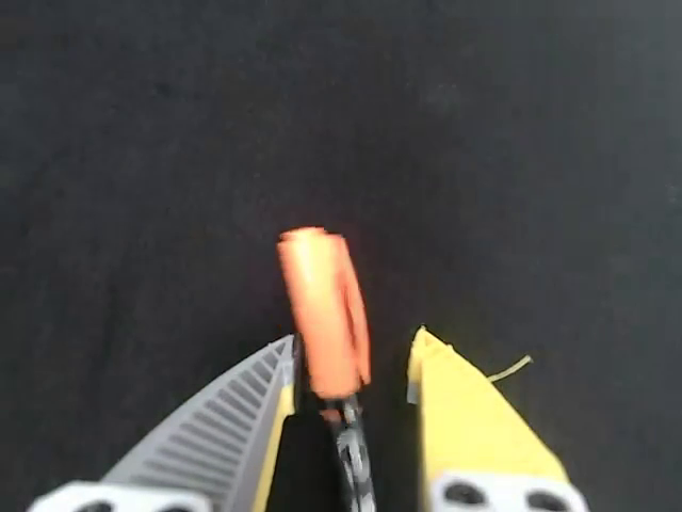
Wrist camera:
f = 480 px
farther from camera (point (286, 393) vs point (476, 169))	point (476, 169)
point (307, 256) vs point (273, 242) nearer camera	point (307, 256)
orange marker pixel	(322, 304)
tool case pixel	not found
